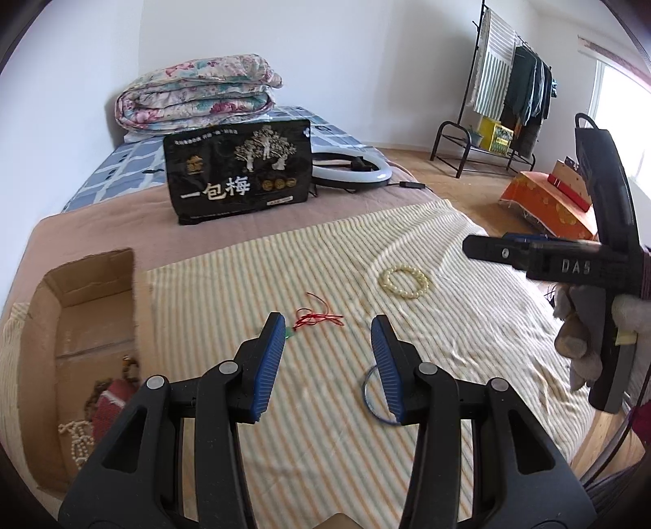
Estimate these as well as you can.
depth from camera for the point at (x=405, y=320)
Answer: The camera is separated from the point at (x=405, y=320) by 0.27 meters.
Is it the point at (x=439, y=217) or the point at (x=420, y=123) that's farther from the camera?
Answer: From the camera's viewpoint, the farther of the point at (x=439, y=217) and the point at (x=420, y=123) is the point at (x=420, y=123).
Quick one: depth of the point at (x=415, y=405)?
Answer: In this image, the depth of the point at (x=415, y=405) is roughly 0.06 meters.
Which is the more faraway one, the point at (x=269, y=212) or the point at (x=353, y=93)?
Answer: When the point at (x=269, y=212) and the point at (x=353, y=93) are compared by camera distance, the farther is the point at (x=353, y=93).
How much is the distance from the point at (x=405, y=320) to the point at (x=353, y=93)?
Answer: The distance from the point at (x=405, y=320) to the point at (x=353, y=93) is 1.72 meters.
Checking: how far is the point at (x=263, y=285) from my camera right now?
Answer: The image puts the point at (x=263, y=285) at a depth of 0.29 meters.
